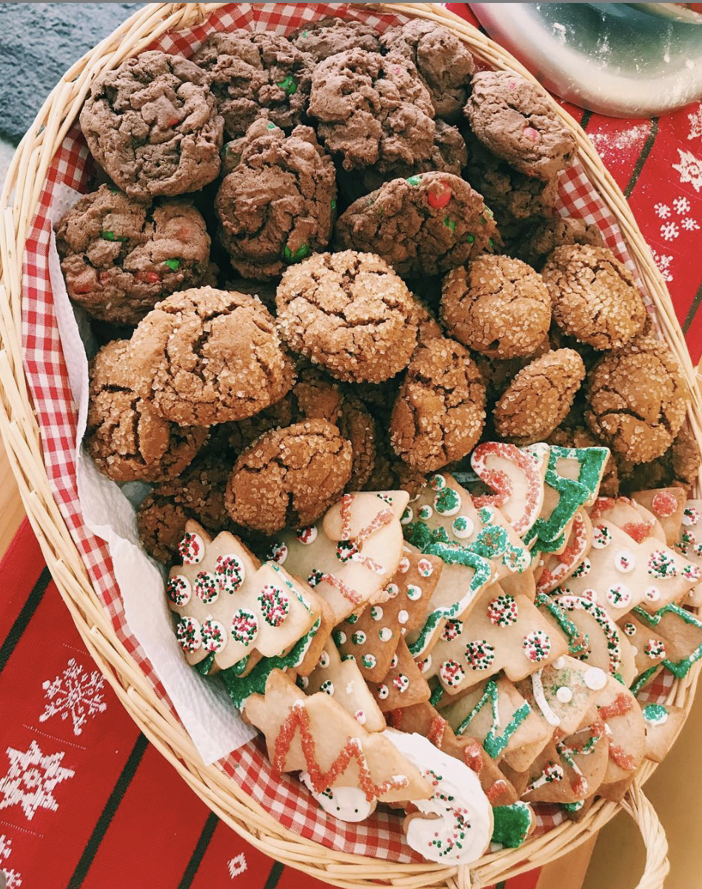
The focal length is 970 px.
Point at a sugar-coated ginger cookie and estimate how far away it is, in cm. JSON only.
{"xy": [209, 358], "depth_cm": 40.1}
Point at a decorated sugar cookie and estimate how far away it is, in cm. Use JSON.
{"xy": [332, 748], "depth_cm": 40.2}
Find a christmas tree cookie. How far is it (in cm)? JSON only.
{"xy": [234, 601], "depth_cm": 41.7}
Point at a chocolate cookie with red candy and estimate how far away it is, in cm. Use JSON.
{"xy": [130, 252], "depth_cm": 42.7}
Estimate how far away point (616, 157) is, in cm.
60.2
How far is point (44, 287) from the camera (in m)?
0.42
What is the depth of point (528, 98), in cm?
47.0
